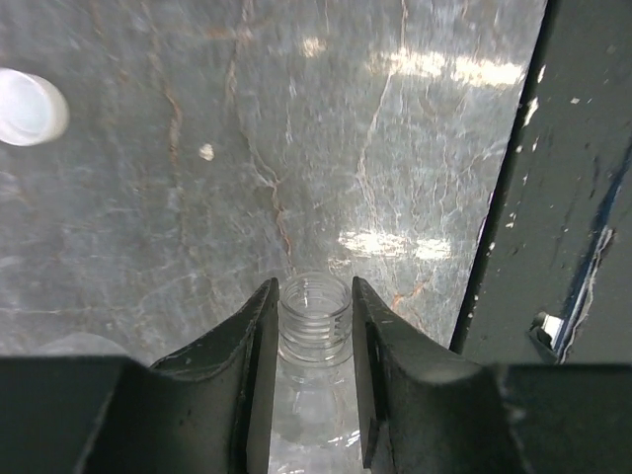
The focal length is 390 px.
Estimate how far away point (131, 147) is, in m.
0.185
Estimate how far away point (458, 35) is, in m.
0.180
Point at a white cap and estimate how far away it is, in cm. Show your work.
Location: (34, 108)
Opposite edges: (34, 75), (34, 144)
Size in pixels = 144 - 75 = 69 px
Real size ≈ 2.9 cm
Distance = focal length × real size / size in pixels = 390 × 2.9 / 69 = 16.4 cm
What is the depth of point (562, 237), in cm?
21.5
